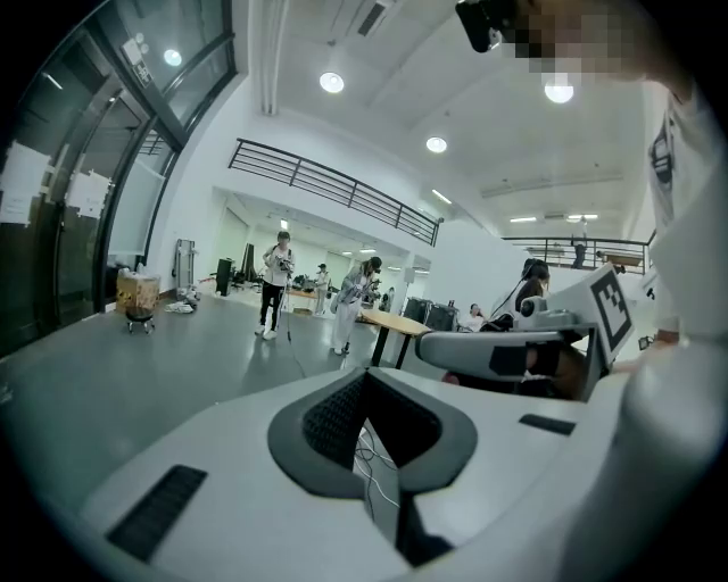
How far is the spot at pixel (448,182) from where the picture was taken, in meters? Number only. 5.38
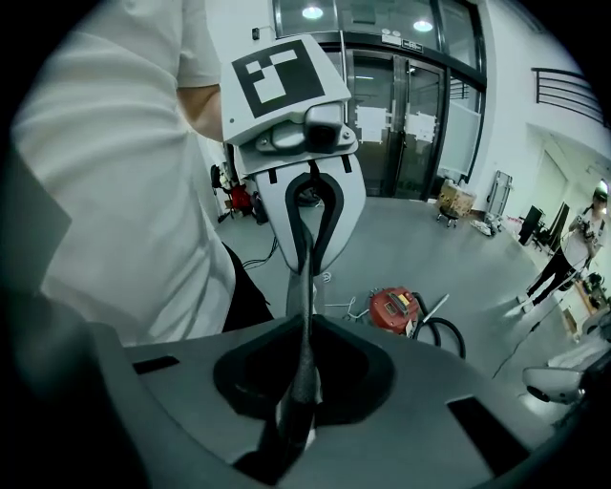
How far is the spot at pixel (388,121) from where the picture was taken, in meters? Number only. 1.69
